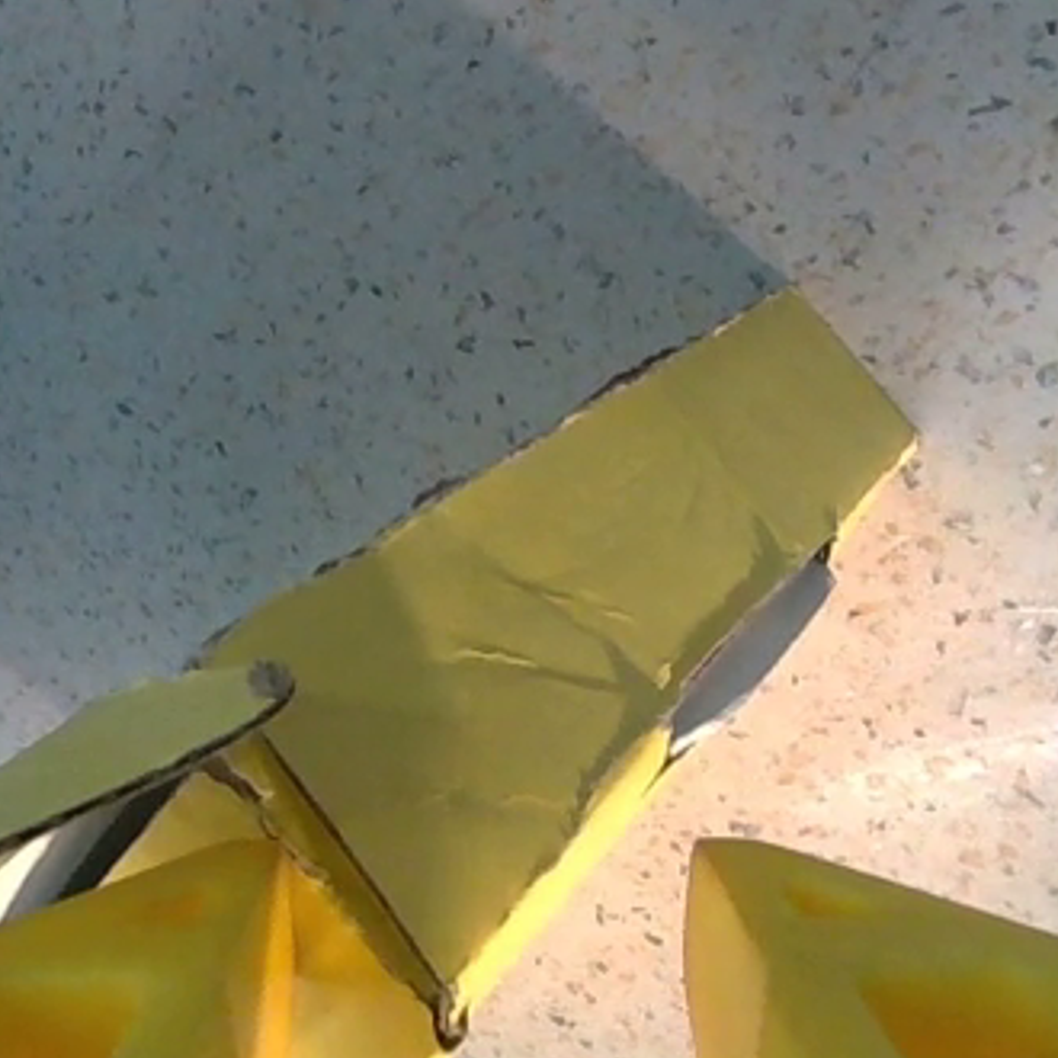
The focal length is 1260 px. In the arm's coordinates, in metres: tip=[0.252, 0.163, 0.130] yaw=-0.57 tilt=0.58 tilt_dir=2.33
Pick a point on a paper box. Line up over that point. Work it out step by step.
Paper box: pixel (447, 716)
Spot straight below the gripper: (530, 868)
Error right in the picture: about -0.012 m
Error up in the picture: about 0.007 m
Picture right, in the arm's axes = (cos(yaw), sin(yaw)) = (cos(-0.57), sin(-0.57)) = (0.842, -0.540)
Picture up, in the arm's axes = (-sin(yaw), cos(yaw)) = (0.540, 0.842)
Move = error right * picture right + error up * picture up = -0.012 * (0.842, -0.540) + 0.007 * (0.540, 0.842) = (-0.006, 0.012) m
Target = tip + move = (0.252, 0.163) + (-0.006, 0.012) = (0.246, 0.175) m
Distance to move = sqrt((-0.006)^2 + 0.012^2) = 0.013 m
Already lined up (within 0.02 m)? 0.013 < 0.02, so yes
